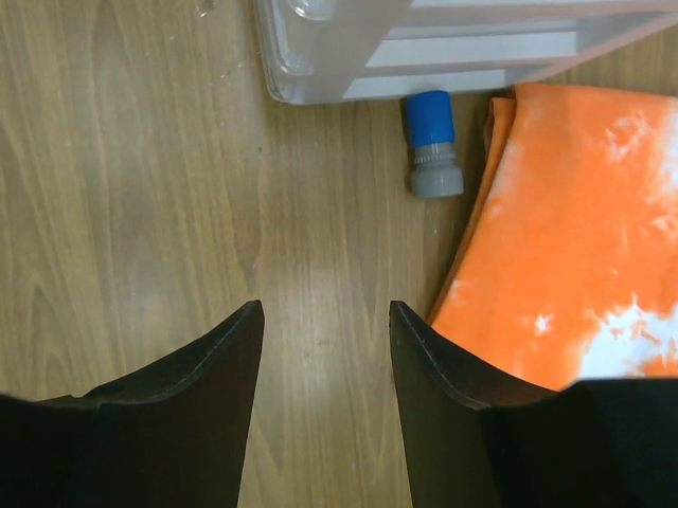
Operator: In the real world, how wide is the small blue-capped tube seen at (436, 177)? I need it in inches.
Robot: 1.0
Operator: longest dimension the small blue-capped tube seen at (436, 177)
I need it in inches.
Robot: 2.5
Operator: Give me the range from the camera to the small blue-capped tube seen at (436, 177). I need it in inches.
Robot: 10.0
